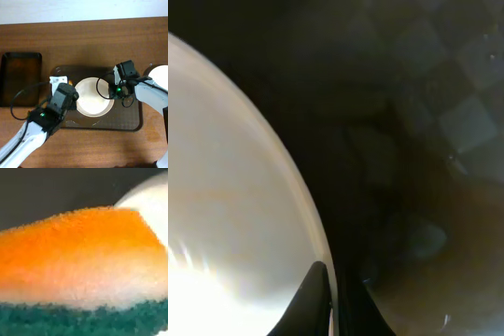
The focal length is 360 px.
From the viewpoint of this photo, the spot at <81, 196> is 23 cm away.
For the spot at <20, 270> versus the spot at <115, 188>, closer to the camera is the spot at <20, 270>.
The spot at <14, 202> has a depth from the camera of 22 cm.
